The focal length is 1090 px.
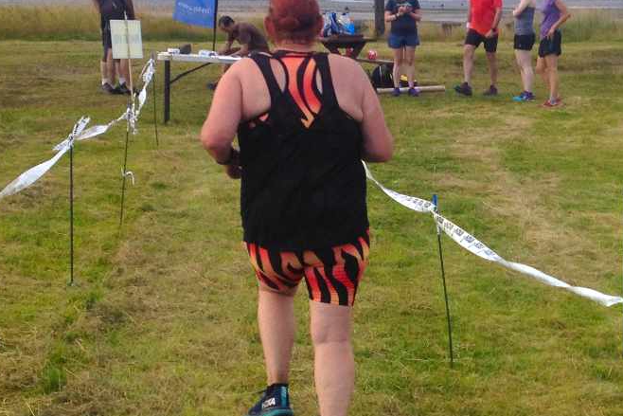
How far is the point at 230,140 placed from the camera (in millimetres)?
3898

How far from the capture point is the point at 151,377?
5.15m

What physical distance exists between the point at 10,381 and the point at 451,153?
22.0ft

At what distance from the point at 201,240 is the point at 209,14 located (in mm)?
6074

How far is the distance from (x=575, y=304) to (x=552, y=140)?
18.8 feet

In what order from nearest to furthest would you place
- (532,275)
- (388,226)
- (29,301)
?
(532,275)
(29,301)
(388,226)

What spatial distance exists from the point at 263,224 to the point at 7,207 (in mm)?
5201

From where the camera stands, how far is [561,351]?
5534mm

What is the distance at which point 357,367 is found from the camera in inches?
209

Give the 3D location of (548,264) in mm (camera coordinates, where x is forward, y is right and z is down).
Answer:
(7075, 1535, 367)

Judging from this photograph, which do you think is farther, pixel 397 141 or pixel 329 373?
pixel 397 141

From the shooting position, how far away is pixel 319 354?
4123 millimetres

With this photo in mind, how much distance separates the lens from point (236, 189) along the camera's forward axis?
31.1 ft

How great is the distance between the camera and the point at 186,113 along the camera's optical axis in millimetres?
14018

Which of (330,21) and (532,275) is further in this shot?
(330,21)

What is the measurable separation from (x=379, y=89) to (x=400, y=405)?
11.5m

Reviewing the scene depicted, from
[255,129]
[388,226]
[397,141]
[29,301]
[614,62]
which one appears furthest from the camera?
[614,62]

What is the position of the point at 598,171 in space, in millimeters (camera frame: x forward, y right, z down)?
(10143, 2676, -335)

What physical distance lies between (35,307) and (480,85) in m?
11.6

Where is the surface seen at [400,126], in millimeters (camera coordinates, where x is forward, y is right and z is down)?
(12682, 1029, -947)

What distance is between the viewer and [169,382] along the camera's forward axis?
5095 mm

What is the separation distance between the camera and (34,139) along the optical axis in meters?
12.1

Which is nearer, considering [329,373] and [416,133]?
[329,373]
